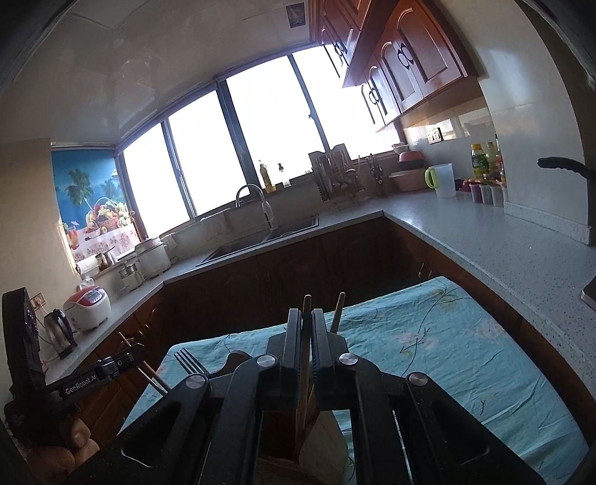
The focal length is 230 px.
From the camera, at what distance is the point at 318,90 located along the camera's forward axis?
152.3cm

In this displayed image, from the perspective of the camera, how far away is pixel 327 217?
4.392 feet

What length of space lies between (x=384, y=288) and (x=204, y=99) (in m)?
2.099

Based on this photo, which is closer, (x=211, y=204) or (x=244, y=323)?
(x=244, y=323)

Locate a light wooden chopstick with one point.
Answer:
[306,303]

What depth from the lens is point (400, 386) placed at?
0.066 meters

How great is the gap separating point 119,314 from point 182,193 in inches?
49.72

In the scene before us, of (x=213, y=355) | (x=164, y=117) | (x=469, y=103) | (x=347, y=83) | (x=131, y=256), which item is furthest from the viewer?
(x=164, y=117)

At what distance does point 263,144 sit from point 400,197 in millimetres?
1153

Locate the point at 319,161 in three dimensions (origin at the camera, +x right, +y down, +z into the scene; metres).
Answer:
(0.108, -0.597, 1.369)

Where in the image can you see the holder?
(328, 440)

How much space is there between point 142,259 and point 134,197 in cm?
85.7

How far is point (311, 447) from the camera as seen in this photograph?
0.132m

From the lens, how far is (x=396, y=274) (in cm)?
112.3

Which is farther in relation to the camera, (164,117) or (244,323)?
(164,117)

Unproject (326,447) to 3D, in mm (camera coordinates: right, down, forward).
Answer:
(21, 168, 149)

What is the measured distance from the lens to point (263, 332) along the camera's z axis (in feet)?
1.730

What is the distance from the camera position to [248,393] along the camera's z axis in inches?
2.37

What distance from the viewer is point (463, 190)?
3.023 ft

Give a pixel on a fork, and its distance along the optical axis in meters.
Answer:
[188,361], 0.480 meters
